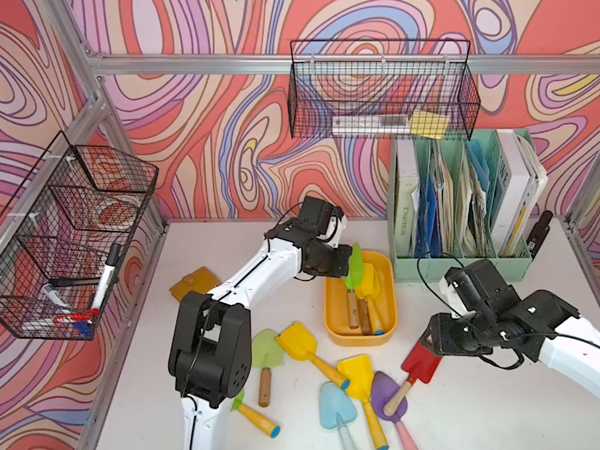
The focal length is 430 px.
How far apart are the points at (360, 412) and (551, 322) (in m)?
0.478
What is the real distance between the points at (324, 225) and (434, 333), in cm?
28.2
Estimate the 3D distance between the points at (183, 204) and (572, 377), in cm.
106.0
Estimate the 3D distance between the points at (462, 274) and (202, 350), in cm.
37.2
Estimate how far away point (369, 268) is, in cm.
108.2
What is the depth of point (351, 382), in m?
0.917
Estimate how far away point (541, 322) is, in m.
0.535
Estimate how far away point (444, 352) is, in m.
0.688
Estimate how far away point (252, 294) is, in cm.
59.2
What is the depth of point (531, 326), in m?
0.532
